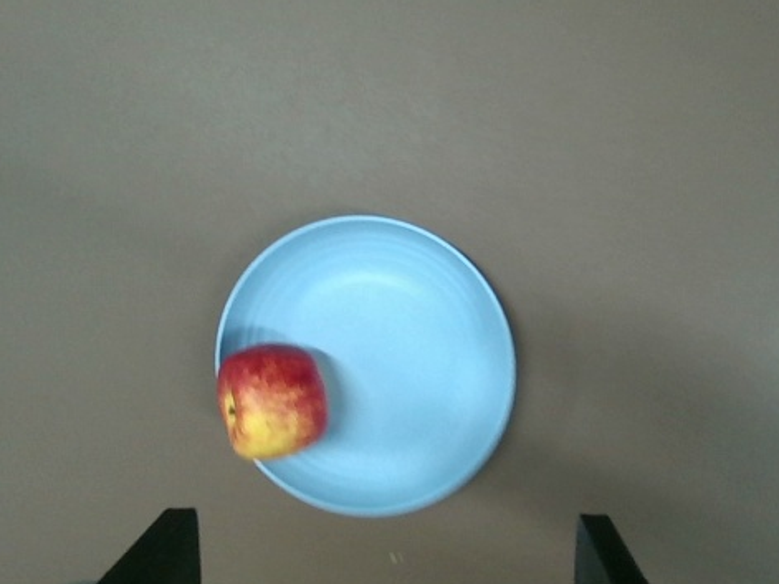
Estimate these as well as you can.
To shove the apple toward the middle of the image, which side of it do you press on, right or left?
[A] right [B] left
[B]
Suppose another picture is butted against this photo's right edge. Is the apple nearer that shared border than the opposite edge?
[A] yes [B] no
[B]
